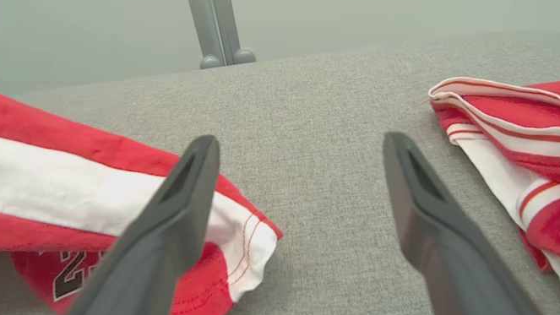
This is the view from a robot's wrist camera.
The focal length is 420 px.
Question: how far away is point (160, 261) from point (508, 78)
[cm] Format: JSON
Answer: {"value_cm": 35.2}

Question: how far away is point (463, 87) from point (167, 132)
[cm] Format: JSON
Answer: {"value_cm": 22.1}

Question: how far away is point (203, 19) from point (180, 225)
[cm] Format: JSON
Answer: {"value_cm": 67.7}

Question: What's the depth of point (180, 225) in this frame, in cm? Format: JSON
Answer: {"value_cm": 8.5}

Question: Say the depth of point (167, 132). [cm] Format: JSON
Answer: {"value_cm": 32.6}

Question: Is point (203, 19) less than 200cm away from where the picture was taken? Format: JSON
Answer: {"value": true}

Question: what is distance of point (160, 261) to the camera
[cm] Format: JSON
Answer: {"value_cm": 7.8}

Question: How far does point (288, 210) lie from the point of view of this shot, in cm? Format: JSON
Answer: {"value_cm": 25.1}

